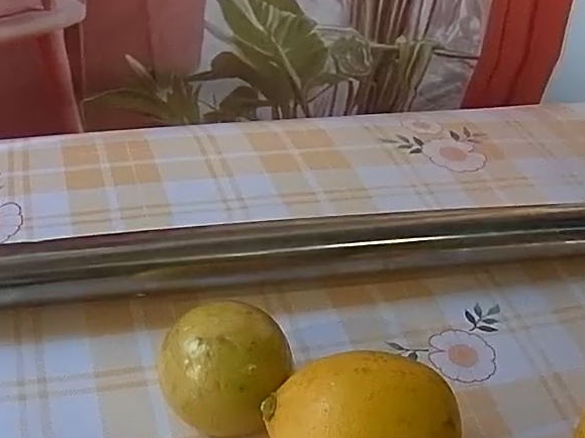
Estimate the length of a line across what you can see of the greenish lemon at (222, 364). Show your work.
True size: about 4.7 cm
Edges: (190, 426), (254, 305)
Apparent size = sqrt((254 - 190)^2 + (426 - 305)^2) = 137 px
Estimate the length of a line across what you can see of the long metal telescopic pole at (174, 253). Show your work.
True size: about 2.5 cm
Edges: (172, 228), (177, 289)
Apparent size = sqrt((177 - 172)^2 + (289 - 228)^2) = 61 px
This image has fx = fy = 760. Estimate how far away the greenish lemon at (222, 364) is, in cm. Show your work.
Depth = focal length * true size / apparent size = 760 * 4.7 / 137 = 26.1 cm
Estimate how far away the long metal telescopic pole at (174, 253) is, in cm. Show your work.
Depth = focal length * true size / apparent size = 760 * 2.5 / 61 = 31.1 cm
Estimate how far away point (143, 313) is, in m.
0.314
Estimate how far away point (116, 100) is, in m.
0.724
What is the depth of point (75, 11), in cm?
65.3
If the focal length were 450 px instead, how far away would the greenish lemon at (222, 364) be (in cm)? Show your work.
Depth = focal length * true size / apparent size = 450 * 4.7 / 137 = 15.4 cm
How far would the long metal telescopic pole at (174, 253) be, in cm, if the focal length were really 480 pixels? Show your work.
Depth = focal length * true size / apparent size = 480 * 2.5 / 61 = 19.7 cm
